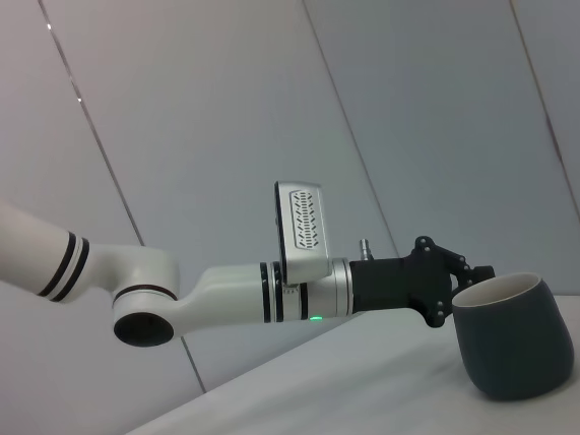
The width across the cup works out to 8.9 cm.
